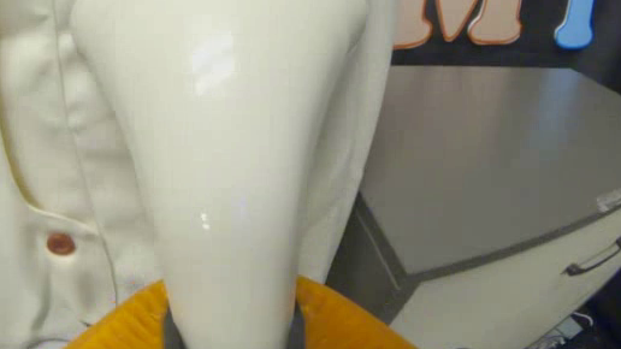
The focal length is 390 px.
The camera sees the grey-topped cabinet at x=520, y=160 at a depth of 307 mm.
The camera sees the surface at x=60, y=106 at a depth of 143 mm.
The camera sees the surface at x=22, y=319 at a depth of 204 mm.
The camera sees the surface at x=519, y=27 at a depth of 656 mm.
